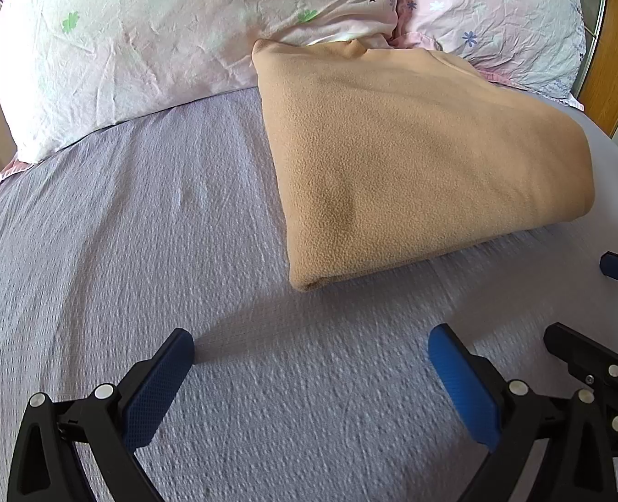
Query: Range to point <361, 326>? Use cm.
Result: about 11.7 centimeters
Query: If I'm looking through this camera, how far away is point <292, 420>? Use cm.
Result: about 9.3 centimeters
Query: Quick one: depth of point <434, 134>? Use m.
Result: about 0.127 meters
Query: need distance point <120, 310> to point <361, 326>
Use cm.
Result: about 11.9 centimeters
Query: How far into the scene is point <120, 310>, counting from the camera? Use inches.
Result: about 4.6 inches
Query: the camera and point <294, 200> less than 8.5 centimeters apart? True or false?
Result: false
